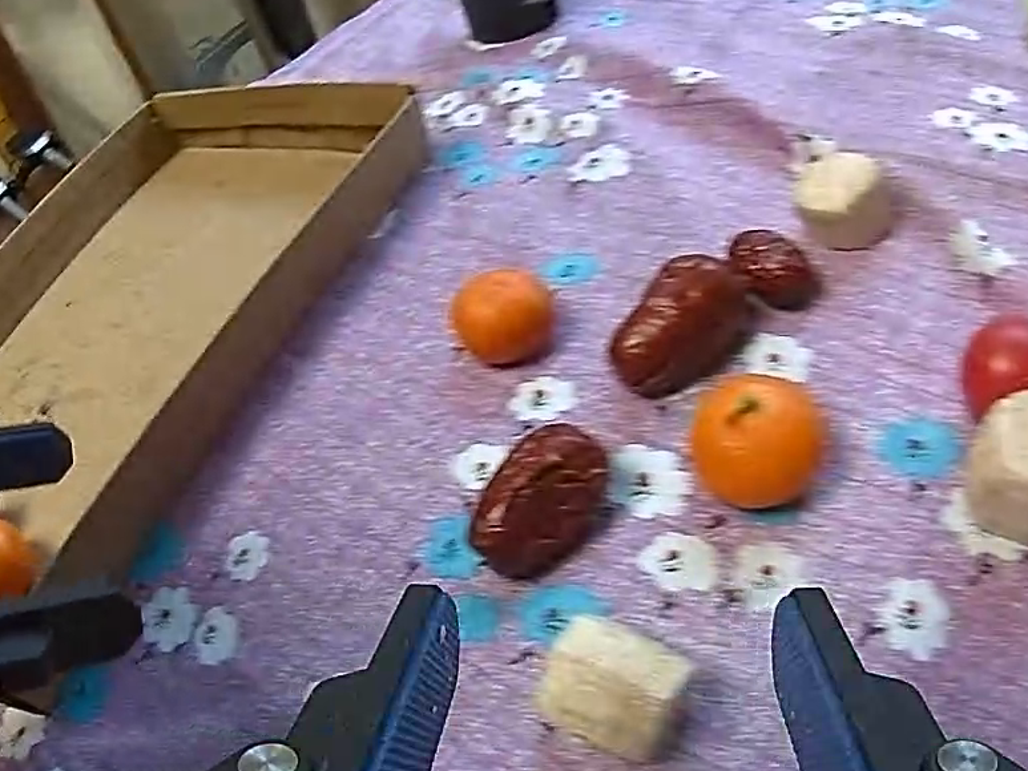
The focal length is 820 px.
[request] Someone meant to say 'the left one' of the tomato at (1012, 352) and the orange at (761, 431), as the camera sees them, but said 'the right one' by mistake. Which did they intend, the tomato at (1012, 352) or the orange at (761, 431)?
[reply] The orange.
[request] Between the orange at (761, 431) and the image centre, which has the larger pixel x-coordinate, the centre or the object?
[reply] The object.
